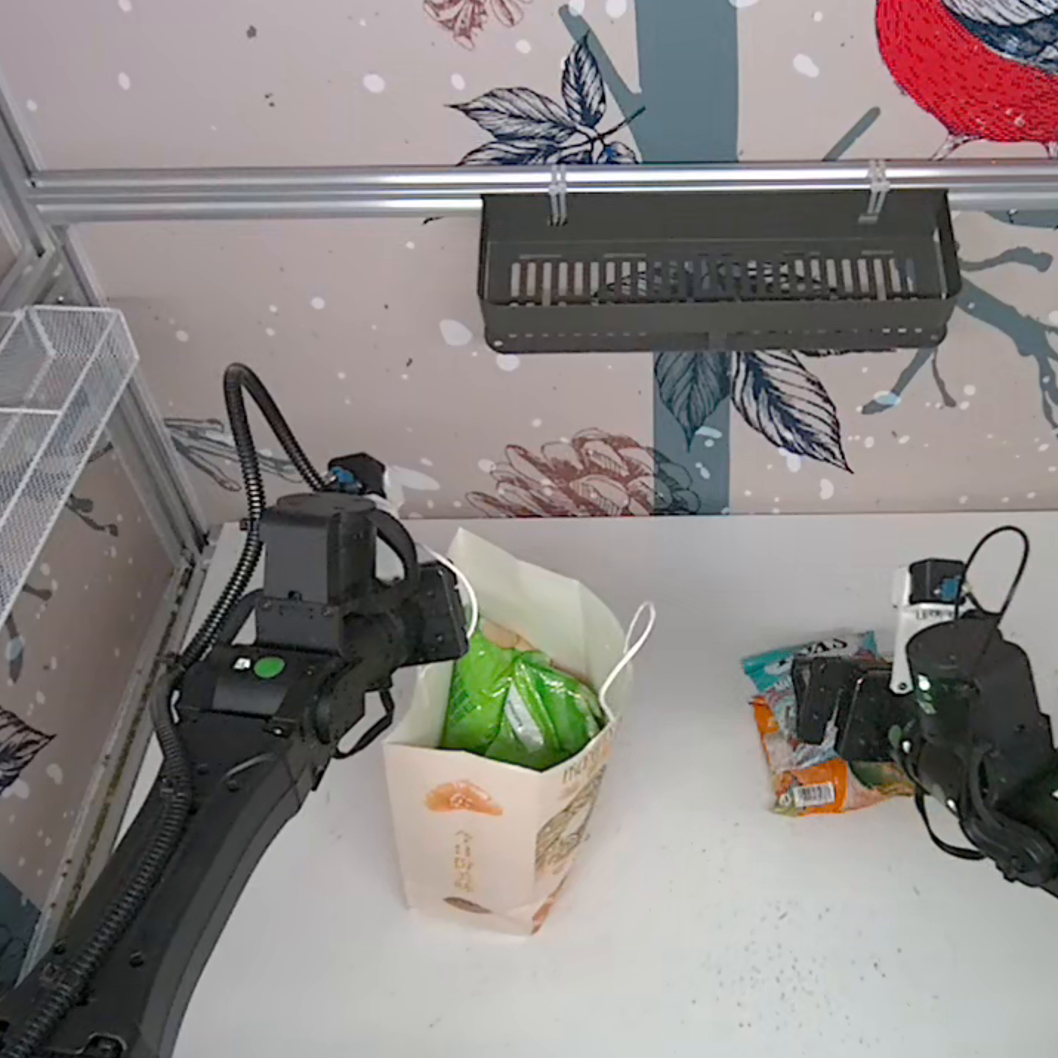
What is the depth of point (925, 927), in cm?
93.7
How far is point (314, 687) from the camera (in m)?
0.565
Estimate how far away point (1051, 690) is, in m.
1.094
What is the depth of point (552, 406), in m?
1.146
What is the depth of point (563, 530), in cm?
126.1
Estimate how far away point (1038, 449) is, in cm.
120.5
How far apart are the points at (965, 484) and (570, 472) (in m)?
0.449
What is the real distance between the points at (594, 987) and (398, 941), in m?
0.176
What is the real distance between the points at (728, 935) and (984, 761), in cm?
38.0
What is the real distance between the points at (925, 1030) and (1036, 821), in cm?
35.9
